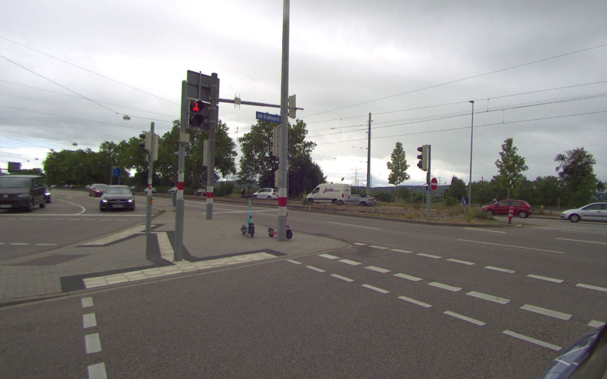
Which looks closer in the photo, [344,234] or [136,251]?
[136,251]

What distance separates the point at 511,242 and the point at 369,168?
38261 mm

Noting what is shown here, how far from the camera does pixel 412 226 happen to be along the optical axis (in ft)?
45.9

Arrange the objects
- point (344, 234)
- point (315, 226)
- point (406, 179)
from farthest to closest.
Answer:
point (406, 179) → point (315, 226) → point (344, 234)

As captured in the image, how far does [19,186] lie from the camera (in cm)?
1814

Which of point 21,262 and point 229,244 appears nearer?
point 21,262

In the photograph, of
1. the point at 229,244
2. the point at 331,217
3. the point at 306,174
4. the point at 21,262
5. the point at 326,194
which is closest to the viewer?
the point at 21,262

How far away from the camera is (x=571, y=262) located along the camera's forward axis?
24.5 feet

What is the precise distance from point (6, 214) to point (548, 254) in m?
22.5

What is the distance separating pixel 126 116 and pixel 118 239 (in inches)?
1153

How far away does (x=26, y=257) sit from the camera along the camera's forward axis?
23.9ft

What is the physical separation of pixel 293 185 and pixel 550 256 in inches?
1928

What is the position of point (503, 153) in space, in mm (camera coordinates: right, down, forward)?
(22090, -3847, 39511)

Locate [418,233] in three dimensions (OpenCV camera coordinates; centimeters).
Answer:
(382, 143, 1181)

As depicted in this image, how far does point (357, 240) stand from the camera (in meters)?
9.96

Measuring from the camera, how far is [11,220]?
1443cm

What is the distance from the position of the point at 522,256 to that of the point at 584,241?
14.7 feet

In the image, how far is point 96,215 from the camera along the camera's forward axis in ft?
56.1

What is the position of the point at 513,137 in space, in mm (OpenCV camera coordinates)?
(22900, -5486, 39000)

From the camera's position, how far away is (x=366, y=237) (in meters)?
10.7

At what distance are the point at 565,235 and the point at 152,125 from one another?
1447 cm

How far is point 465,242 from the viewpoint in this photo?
10.1m

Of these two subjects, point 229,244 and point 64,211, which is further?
point 64,211
